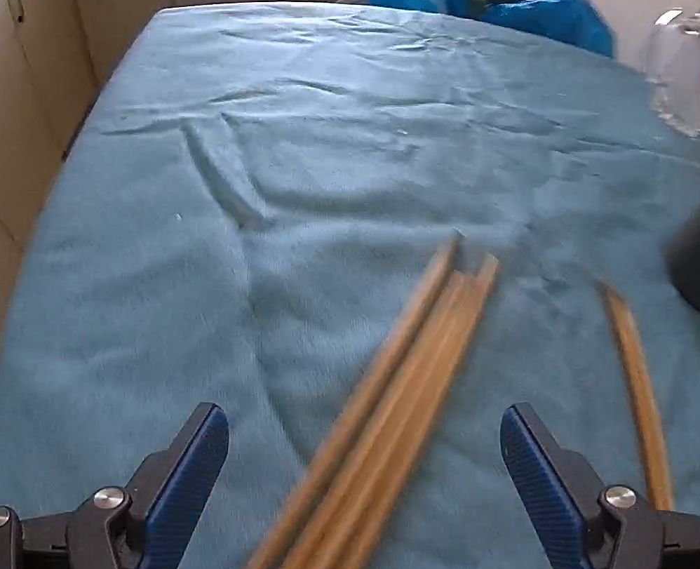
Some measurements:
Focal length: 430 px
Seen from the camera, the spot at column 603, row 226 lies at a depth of 26.9 centimetres.
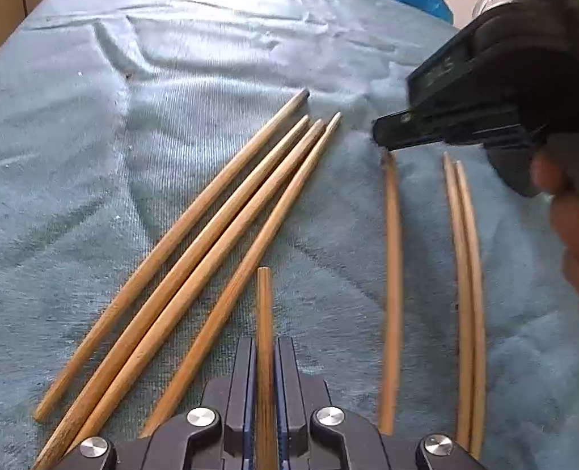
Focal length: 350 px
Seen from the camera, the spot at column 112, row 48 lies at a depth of 21.1 centimetres.
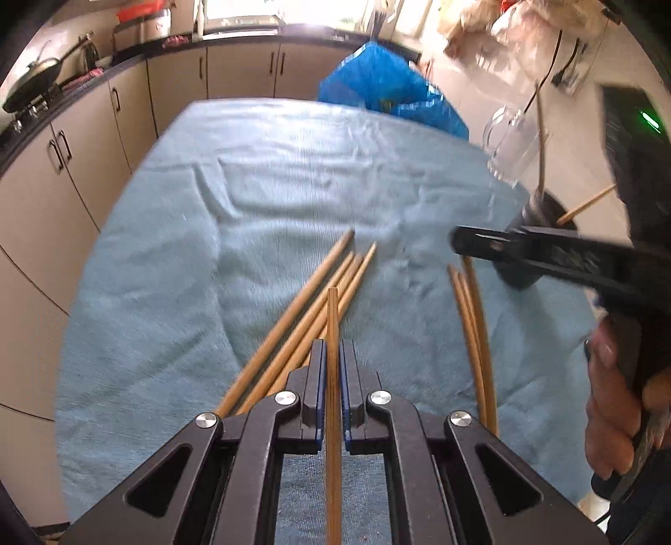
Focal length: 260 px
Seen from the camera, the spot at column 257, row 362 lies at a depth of 15.4 centimetres.
